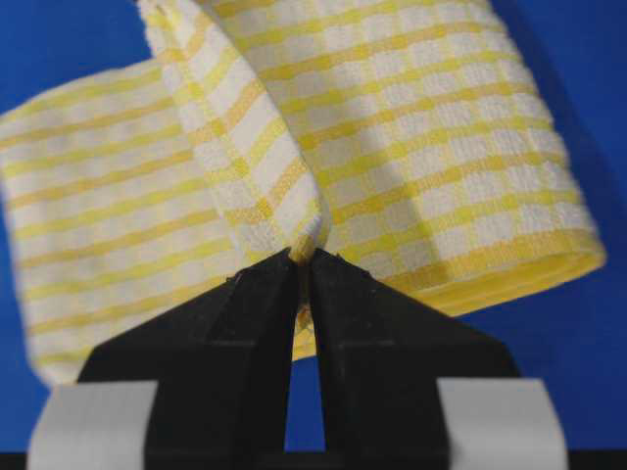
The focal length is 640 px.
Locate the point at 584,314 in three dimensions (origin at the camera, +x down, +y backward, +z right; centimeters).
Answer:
(2.4, -21.6, 9.3)

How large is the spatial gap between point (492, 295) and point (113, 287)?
13.6 cm

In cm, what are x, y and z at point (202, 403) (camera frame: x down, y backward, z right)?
(1.8, -7.3, -1.2)

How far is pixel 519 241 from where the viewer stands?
0.21 m

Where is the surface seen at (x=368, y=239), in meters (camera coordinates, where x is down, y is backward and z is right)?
(-0.002, -0.219, 0.020)

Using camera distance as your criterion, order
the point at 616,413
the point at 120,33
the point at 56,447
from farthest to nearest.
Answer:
1. the point at 120,33
2. the point at 616,413
3. the point at 56,447

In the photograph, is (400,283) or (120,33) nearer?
(400,283)

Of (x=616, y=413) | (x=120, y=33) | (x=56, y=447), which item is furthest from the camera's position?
(x=120, y=33)

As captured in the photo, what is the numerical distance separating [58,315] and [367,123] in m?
0.13

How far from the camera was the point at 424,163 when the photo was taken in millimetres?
226

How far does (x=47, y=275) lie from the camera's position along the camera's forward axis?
0.782ft

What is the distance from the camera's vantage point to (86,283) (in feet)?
0.78

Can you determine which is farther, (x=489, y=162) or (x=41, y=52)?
(x=41, y=52)

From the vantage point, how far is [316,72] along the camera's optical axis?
246mm

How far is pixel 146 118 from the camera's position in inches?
10.05

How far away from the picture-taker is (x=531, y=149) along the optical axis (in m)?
0.23

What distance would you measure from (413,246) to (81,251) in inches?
4.87

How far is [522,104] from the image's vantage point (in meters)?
0.23

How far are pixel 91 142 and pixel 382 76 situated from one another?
118 mm

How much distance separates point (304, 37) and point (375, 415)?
0.675 ft

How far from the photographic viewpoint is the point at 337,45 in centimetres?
24.9

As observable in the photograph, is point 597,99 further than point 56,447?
Yes

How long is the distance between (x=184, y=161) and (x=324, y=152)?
5.5cm
